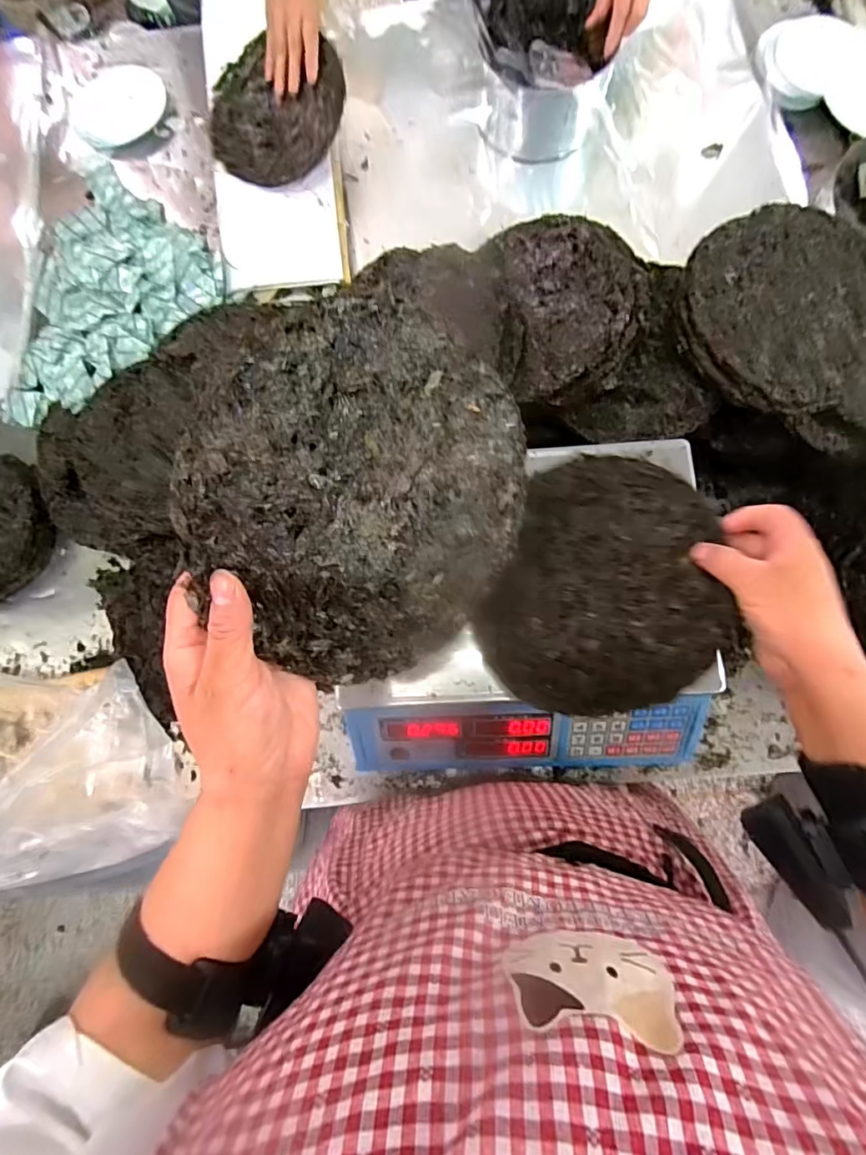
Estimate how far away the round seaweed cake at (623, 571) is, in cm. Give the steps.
Endpoints: (474, 622), (740, 620)
Actual span ≈ 20.7 cm
Span in the image = √((740 - 474)² + (622 - 620)²) = 266 px
Focal length ≈ 520 px
Depth = focal length × actual span / span in the image = 520 × 20.7 / 266 = 40.5 cm
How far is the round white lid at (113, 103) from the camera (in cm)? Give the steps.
Endpoints: (70, 107), (168, 107)
Actual span ≈ 14.7 cm
Span in the image = 168 - 70 = 98 px
Depth = focal length × actual span / span in the image = 520 × 14.7 / 98 = 78.0 cm
